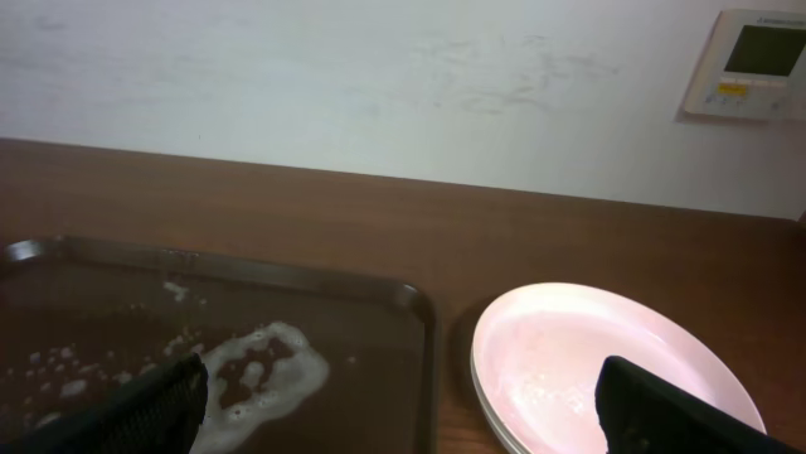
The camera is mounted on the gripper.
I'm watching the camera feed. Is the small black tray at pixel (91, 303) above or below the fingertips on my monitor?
above
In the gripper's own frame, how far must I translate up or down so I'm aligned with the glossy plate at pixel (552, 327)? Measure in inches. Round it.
down by 6 inches
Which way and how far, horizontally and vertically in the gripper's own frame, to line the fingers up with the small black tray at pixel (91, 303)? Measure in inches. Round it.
left by 10 inches, then down by 5 inches
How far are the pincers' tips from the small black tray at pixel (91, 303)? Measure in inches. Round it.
14 inches
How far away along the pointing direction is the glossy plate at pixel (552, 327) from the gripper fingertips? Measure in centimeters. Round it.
21 centimeters
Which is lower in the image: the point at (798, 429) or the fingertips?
the point at (798, 429)
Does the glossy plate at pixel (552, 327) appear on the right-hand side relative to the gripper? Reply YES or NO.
YES
